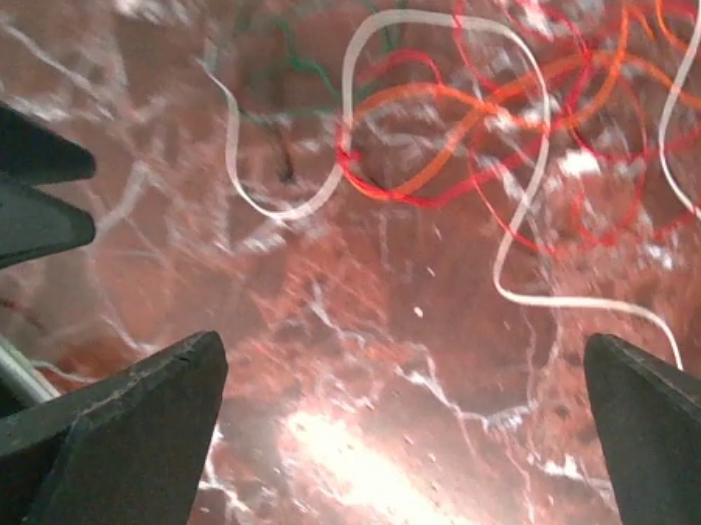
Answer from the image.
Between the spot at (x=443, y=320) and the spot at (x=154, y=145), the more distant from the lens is the spot at (x=154, y=145).
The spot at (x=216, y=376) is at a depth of 14.4 cm.
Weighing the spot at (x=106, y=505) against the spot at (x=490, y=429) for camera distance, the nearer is the spot at (x=106, y=505).
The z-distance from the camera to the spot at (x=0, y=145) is 30.8 cm.
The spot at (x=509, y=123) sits 34.0 cm from the camera.
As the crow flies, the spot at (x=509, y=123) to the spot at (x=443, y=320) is 11.8 cm.
